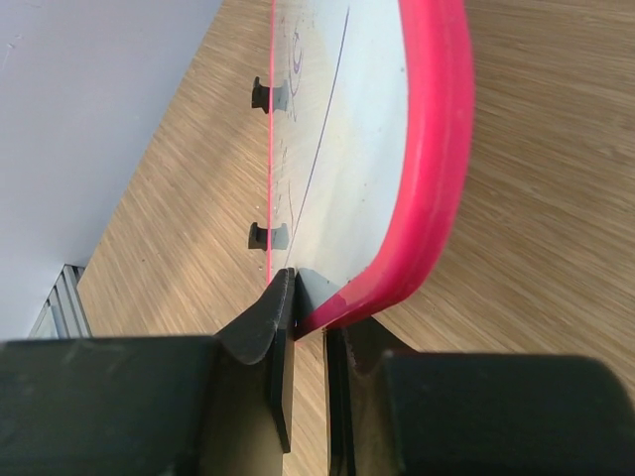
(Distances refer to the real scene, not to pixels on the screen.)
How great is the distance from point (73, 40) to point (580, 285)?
610mm

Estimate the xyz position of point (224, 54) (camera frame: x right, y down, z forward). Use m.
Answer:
(-0.118, -0.229, 0.481)

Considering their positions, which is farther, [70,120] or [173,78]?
[173,78]

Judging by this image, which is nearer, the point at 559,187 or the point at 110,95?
the point at 559,187

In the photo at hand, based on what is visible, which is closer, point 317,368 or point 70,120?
point 317,368

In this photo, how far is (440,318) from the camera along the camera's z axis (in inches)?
9.52

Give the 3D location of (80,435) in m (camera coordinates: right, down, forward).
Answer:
(-0.020, 0.016, 0.032)

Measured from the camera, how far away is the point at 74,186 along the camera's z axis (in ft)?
1.941

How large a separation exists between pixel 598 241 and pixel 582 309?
37 mm

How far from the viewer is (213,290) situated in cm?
38.7

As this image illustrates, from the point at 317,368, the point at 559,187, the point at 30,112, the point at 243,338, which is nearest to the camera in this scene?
the point at 243,338

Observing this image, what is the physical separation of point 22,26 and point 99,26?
8.3cm

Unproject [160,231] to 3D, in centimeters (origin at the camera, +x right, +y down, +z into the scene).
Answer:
(-19.6, -0.7, 47.9)

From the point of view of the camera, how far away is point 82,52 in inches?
20.02

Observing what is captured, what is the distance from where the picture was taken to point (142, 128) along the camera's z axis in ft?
1.962

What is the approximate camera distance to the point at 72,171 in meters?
0.578

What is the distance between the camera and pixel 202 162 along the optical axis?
17.90 inches

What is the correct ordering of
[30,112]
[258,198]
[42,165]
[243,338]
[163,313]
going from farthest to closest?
[42,165]
[30,112]
[163,313]
[258,198]
[243,338]

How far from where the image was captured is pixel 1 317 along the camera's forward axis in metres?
0.638

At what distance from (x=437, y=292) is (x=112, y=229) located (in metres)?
0.498

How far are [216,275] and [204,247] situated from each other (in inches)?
1.62

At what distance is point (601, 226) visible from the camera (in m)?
0.200

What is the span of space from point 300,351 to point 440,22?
27.7 centimetres
